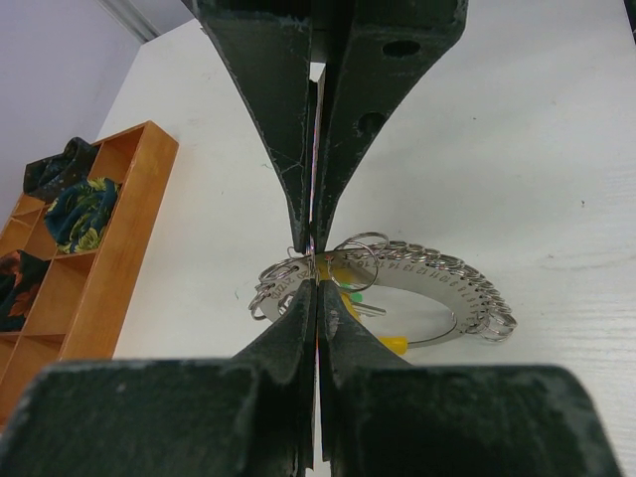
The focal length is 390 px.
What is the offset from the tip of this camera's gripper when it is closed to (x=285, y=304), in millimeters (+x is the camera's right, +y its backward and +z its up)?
(-16, -37, -13)

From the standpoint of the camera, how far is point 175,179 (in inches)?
18.25

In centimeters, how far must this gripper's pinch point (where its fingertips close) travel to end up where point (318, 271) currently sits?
2.0

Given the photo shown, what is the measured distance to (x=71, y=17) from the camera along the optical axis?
0.641 m

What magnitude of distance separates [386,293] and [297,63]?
0.209 meters

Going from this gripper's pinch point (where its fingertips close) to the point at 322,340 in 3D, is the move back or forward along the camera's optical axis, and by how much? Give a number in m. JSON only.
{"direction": "back", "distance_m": 0.060}

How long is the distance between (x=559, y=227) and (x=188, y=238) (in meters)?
0.331

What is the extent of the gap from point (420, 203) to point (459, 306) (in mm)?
110

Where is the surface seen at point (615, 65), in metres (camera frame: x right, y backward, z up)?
(0.201, -0.265, 0.119)

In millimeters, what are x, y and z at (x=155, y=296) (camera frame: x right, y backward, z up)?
(-169, -387, -59)

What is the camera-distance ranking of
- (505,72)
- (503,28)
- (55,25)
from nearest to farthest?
(505,72), (503,28), (55,25)

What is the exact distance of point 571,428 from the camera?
3.0 centimetres

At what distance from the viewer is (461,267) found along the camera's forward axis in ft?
0.585

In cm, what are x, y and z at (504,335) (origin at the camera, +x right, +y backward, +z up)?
(10.3, -22.1, -5.6)

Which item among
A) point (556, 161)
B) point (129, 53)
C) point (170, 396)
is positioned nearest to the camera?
point (170, 396)

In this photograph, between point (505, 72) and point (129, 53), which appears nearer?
point (505, 72)

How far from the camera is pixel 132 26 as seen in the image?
0.732 meters

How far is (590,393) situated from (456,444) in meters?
0.217

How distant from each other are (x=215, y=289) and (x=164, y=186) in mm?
183

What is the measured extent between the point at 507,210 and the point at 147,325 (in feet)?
1.088

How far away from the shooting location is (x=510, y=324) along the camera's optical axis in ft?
0.705

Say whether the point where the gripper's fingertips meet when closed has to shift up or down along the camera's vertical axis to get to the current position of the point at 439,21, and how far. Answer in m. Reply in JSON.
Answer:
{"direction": "up", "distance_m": 0.058}

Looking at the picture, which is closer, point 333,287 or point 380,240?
point 333,287

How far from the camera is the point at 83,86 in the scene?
650mm

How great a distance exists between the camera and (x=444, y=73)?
33.5 cm

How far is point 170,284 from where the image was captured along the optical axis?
1.259 ft

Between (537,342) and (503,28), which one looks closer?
(537,342)
